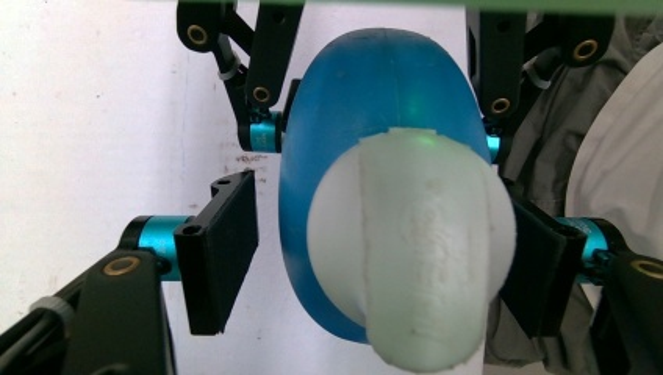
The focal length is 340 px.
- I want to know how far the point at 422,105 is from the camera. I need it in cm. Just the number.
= 6.9
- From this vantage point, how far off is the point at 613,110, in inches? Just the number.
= 12.5
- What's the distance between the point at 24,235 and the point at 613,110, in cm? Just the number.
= 55.6
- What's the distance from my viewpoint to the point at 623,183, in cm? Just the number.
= 30.1
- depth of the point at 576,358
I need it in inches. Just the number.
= 13.3
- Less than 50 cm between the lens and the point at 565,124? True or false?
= true
